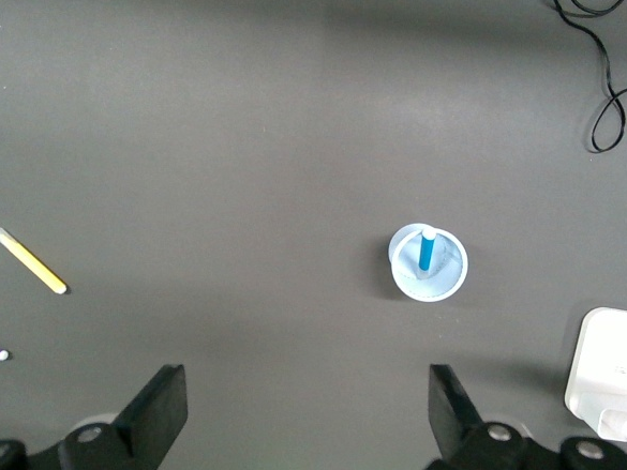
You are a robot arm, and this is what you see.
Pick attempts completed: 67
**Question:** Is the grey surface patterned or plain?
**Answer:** The grey surface is plain, with no printed pattern.

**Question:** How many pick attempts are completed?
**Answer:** 67 pick attempts have been completed.

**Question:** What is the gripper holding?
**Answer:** The gripper isn't holding anything.

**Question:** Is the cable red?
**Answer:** No, the cable is black.

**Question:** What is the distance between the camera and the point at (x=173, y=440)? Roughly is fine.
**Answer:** 14 cm.

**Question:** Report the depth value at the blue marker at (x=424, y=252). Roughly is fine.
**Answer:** 50 cm.

